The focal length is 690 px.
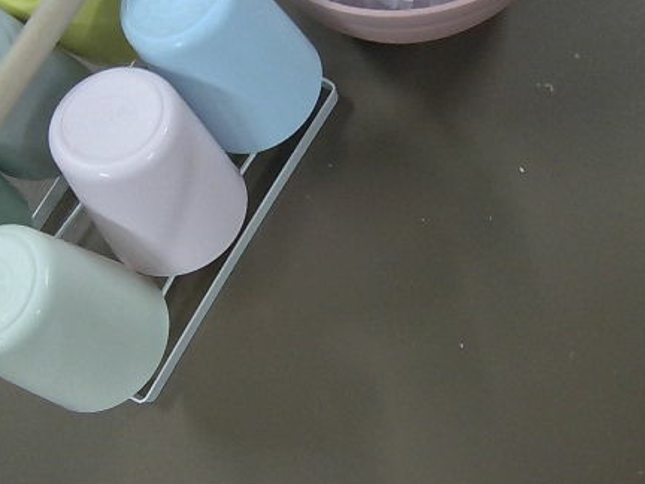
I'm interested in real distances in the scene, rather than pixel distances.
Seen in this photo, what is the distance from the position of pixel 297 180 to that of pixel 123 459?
20.0cm

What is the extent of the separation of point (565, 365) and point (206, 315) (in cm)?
21.1

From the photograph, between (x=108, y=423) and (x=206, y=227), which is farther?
(x=108, y=423)

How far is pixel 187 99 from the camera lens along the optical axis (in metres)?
0.315

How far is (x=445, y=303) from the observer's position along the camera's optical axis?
1.329 feet

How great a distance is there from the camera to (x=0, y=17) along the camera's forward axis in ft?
1.015

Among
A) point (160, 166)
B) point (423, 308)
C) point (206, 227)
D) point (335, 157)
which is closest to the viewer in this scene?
point (160, 166)

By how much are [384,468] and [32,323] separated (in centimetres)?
21.4

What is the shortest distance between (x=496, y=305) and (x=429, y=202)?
2.86 inches

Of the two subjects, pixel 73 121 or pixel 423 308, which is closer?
pixel 73 121

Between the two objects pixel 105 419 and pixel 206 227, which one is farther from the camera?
pixel 105 419

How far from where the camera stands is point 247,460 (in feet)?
1.326

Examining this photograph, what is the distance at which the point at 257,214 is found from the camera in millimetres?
428

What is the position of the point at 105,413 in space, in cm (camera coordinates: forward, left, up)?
(42.4, 13.3, -10.5)

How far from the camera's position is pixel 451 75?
43.4 cm

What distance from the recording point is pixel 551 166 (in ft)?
1.351

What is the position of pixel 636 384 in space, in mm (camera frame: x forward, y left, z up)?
(379, -171, -78)

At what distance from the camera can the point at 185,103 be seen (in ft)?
1.026

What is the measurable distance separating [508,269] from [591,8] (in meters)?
0.172

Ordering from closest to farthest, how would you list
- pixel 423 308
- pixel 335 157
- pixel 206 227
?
pixel 206 227 < pixel 423 308 < pixel 335 157

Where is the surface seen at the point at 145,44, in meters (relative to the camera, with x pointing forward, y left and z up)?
(0.293, 0.075, 0.083)

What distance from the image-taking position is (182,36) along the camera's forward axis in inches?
11.35

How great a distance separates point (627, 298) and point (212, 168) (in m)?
0.241
